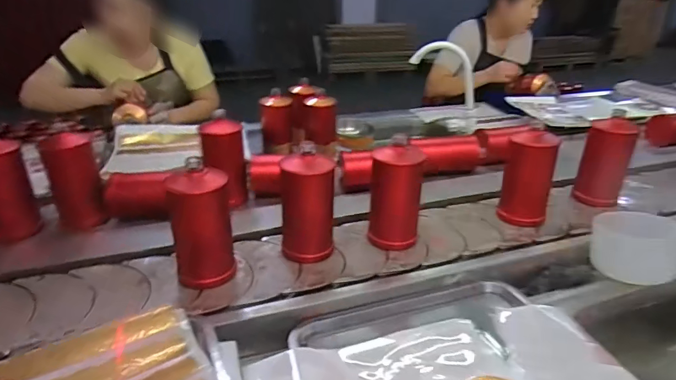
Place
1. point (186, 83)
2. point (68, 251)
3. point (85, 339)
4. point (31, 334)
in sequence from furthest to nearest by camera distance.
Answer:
point (186, 83) → point (68, 251) → point (31, 334) → point (85, 339)

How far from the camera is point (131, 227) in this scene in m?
0.882

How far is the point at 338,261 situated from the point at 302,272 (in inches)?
2.51

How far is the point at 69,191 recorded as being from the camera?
80.1 cm

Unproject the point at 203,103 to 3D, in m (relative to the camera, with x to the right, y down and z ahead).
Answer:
(-0.466, -0.298, 1.521)

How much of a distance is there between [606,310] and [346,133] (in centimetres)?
94.8

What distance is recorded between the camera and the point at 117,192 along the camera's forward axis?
2.806ft

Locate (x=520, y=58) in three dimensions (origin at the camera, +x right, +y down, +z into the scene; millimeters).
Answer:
(739, -534, 1779)

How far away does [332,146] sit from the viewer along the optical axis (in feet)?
3.979

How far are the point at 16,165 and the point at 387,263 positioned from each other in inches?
26.60

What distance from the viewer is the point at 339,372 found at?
536mm

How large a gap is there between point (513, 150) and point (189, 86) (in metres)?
1.060

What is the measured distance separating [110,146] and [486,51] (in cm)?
143.0

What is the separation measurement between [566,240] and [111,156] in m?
1.009

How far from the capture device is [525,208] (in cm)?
83.0

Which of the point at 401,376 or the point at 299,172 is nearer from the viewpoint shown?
the point at 401,376

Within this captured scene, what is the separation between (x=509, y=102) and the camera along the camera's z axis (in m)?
1.494

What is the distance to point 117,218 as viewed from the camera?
0.877 meters

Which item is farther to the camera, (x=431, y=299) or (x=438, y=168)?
(x=438, y=168)

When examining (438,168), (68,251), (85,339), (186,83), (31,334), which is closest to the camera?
(85,339)

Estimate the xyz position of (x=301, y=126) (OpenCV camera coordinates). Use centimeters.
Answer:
(-9.9, -17.1, 119.0)

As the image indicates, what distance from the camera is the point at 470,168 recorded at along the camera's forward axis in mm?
1063
